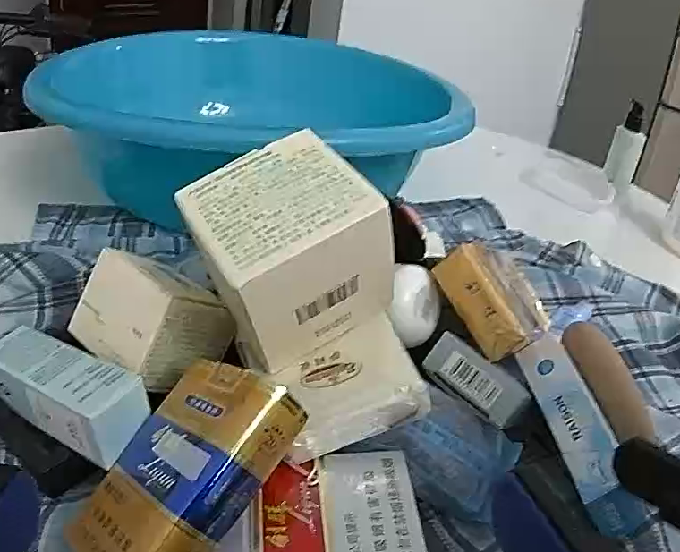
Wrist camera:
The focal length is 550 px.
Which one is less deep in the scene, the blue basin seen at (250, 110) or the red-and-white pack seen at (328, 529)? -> The red-and-white pack.
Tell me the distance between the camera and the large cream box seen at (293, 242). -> Approx. 17.7 cm.
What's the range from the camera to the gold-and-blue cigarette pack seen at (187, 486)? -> Approx. 15.3 cm.
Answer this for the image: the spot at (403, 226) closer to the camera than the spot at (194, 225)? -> No.
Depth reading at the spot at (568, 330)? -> Approx. 25.2 cm.
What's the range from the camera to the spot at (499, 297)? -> Approx. 24.1 cm.
